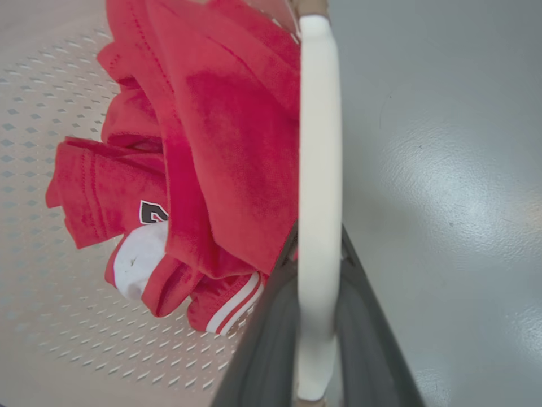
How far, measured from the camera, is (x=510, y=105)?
6.76 inches

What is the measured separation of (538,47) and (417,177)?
0.389 ft

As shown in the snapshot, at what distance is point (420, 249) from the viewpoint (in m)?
0.207

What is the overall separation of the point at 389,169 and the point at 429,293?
10.6 centimetres

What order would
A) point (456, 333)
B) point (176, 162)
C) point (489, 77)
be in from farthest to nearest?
point (456, 333) > point (489, 77) > point (176, 162)

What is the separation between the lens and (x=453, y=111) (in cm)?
18.6

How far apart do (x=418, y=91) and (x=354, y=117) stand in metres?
0.050

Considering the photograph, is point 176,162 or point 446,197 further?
point 446,197

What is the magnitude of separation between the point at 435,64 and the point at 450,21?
3.1cm

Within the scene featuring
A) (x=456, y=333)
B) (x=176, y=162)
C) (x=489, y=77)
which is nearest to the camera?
(x=176, y=162)

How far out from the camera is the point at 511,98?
17.1 centimetres

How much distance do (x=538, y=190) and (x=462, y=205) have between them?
51 mm

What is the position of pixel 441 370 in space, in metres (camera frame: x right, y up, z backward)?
(0.142, -0.141, -0.213)

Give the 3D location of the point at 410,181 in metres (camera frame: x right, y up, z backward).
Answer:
(0.108, 0.017, -0.204)

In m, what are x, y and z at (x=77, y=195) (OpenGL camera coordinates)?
(-0.121, 0.005, -0.187)

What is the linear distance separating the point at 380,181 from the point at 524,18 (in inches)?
5.83

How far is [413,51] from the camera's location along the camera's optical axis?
19.1cm

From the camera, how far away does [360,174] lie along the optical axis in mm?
217

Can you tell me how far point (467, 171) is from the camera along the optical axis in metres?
0.187

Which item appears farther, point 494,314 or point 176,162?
point 494,314

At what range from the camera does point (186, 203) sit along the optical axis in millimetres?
152

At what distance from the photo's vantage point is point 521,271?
18.1cm
